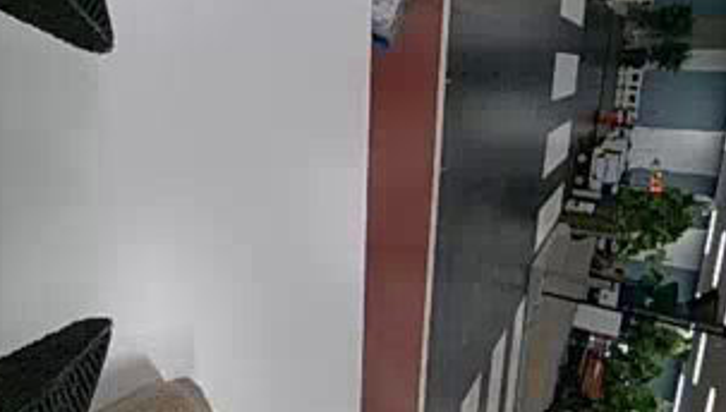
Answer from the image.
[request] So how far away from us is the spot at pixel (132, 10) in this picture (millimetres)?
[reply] 236 millimeters
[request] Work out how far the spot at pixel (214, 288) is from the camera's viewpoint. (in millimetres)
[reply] 318 millimeters
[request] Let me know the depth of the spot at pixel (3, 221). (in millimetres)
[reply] 208 millimeters
